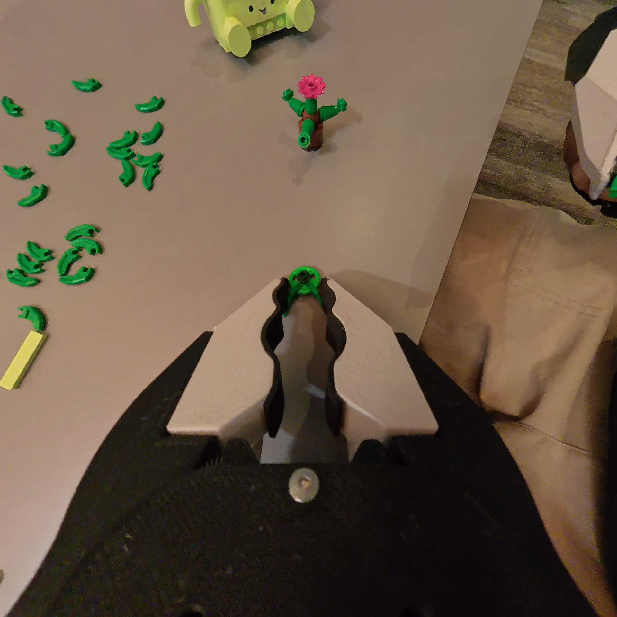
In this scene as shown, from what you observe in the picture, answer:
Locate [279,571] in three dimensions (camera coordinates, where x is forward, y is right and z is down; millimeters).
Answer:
(40, -4, 41)

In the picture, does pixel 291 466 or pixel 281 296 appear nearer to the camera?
pixel 291 466

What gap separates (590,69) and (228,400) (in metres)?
0.20

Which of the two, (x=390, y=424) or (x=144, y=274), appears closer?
(x=390, y=424)

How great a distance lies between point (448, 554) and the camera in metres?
0.04

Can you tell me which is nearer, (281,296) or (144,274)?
(281,296)

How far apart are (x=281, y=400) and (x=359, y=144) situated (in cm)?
17.3

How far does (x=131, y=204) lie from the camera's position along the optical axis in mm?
167

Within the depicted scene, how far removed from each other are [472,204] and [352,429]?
235mm

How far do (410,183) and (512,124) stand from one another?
1217 millimetres

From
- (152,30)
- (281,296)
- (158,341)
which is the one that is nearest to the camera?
(281,296)

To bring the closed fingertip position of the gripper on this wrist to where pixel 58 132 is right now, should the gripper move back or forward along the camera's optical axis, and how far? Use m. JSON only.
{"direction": "forward", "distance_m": 0.024}

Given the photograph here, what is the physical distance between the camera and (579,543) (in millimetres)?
158

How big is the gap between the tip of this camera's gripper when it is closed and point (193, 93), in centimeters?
16.5

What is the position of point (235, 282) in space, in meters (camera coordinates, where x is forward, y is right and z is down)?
(0.156, -0.044, -0.015)

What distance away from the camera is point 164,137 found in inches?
7.00

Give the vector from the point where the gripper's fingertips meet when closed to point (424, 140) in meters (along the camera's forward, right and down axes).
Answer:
(0.023, 0.079, -0.100)

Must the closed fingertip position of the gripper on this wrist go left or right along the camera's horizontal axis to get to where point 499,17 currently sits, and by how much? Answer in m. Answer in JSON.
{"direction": "right", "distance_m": 0.146}

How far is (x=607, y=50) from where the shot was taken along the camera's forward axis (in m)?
0.12

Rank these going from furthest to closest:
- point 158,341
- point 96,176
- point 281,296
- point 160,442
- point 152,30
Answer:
1. point 152,30
2. point 96,176
3. point 158,341
4. point 281,296
5. point 160,442

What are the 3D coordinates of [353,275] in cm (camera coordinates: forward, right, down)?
(15.7, 2.7, -2.0)

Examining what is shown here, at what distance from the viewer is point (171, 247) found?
0.16 m

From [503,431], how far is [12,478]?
12.08 inches

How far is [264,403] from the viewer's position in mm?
70

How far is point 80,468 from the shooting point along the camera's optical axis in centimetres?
13.5

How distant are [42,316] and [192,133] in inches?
5.84

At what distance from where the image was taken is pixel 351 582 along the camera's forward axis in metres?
0.04
